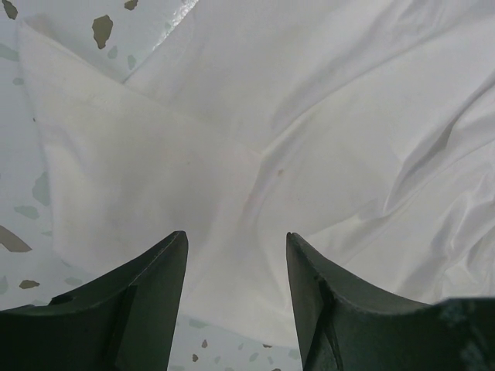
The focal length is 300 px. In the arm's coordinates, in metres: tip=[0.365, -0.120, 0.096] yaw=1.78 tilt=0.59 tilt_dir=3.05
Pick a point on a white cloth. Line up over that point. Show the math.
White cloth: at (332, 121)
Where the gripper would land: (218, 189)
Gap right in the picture ≈ 0.090 m
Gap up in the picture ≈ 0.049 m
Picture right, in the arm's axes = (cos(yaw), sin(yaw)) = (cos(1.78), sin(1.78)) = (-0.208, 0.978)
Picture up, in the arm's axes = (-sin(yaw), cos(yaw)) = (-0.978, -0.208)
Move = gap right * picture right + gap up * picture up = 0.090 * (-0.208, 0.978) + 0.049 * (-0.978, -0.208) = (-0.067, 0.078) m
Goal = tip + move = (0.365, -0.120) + (-0.067, 0.078) = (0.298, -0.042) m
Distance to move = sqrt((-0.067)^2 + 0.078^2) = 0.103 m
Lined up before the move (within 0.02 m)? 0.103 >= 0.02, so no
